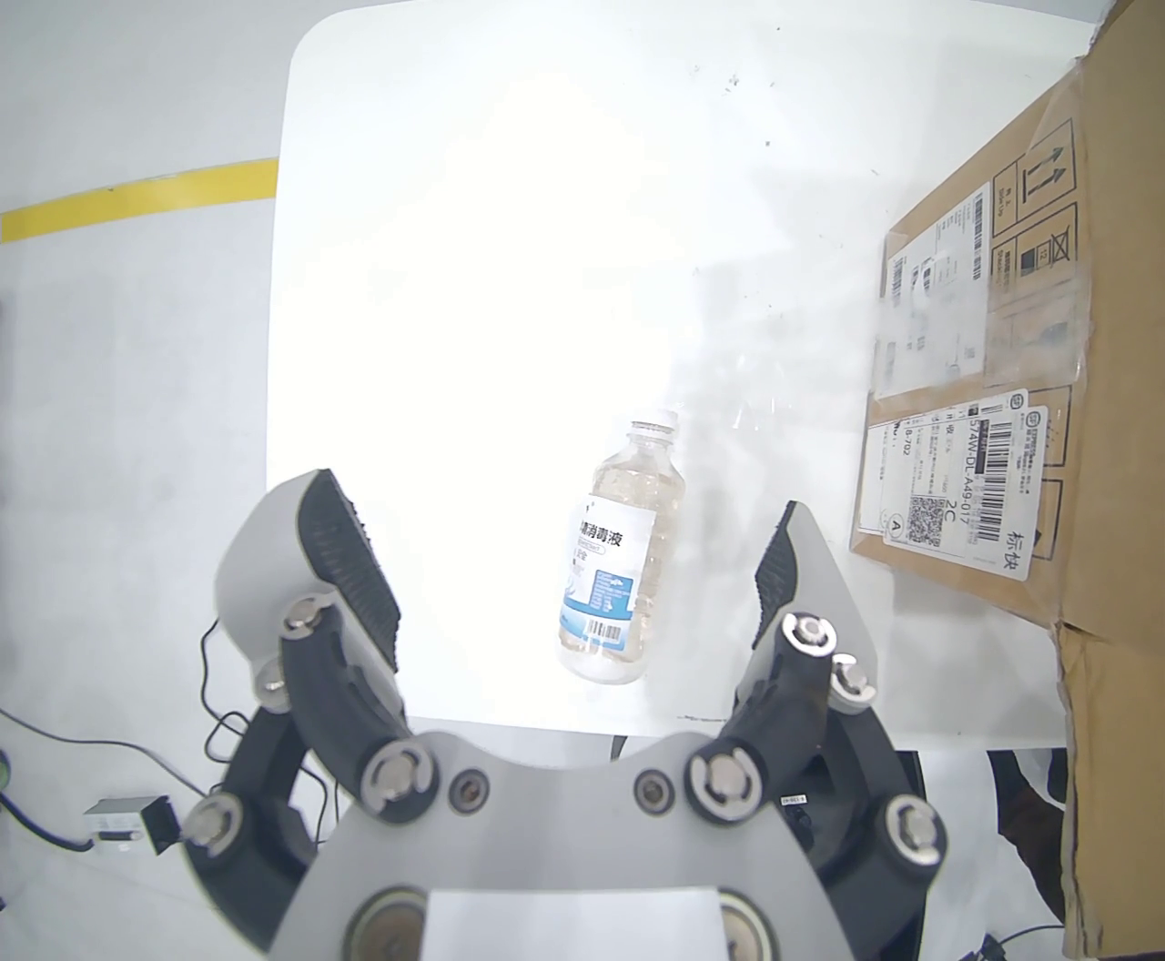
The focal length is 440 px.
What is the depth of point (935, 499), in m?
0.229
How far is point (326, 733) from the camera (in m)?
0.067
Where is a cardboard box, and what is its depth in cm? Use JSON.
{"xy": [1025, 278], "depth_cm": 17.5}
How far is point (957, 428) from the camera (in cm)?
21.7
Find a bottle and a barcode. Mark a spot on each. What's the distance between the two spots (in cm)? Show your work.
Bottle: pixel (624, 545), depth ≈ 26.6 cm
Barcode: pixel (985, 525), depth ≈ 19.1 cm
Difference in the image plane ≈ 16.0 cm
Depth difference = 26.6 - 19.1 = 7.5 cm
Straight-line distance = √(difference in the image plane² + depth difference²) = √(16.0² + 7.5²) = 17.7 cm
